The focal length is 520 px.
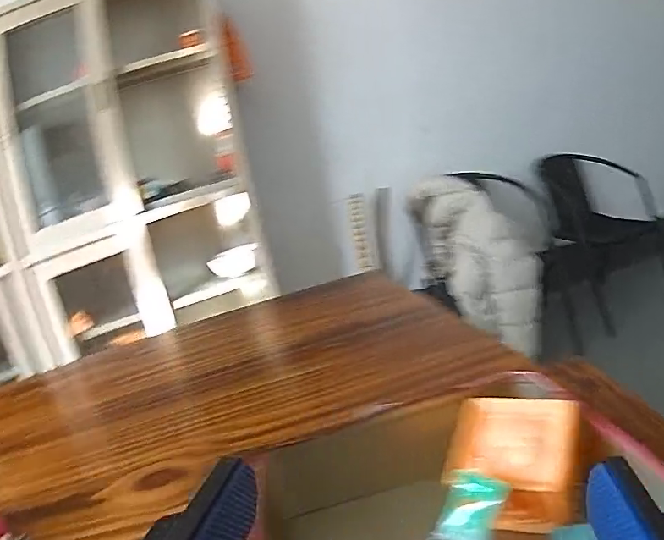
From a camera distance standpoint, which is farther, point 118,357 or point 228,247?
point 228,247

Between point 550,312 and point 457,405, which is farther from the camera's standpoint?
point 550,312

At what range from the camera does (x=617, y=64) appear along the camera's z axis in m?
2.42

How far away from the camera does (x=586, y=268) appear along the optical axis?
2367mm

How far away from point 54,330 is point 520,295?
163.8 centimetres

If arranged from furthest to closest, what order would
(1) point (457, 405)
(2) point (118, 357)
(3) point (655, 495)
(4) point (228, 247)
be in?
(4) point (228, 247) → (2) point (118, 357) → (1) point (457, 405) → (3) point (655, 495)

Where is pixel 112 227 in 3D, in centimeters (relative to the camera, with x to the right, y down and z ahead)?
(-71.9, -15.1, 159.7)

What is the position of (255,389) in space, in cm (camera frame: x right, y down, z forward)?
(-8.1, 12.0, 52.2)

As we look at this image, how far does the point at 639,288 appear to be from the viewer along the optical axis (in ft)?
7.60

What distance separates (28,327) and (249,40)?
135.8 centimetres

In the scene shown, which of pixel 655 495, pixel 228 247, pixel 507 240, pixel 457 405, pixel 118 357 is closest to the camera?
pixel 655 495

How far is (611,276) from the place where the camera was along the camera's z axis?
2.58m

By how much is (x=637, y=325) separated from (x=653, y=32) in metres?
1.85

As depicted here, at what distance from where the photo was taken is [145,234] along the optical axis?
5.432ft

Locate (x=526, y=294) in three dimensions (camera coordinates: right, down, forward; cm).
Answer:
(69.4, 8.3, 177.8)

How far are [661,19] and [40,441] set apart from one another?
347.6cm

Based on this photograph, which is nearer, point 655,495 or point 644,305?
point 655,495

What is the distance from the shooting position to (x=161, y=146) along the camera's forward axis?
1896 mm

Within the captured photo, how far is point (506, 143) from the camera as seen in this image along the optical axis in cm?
232.5

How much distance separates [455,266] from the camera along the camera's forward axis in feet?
6.24

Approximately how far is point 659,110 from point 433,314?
2.82 metres

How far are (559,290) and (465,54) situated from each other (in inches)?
48.38

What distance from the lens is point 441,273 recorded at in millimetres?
1995
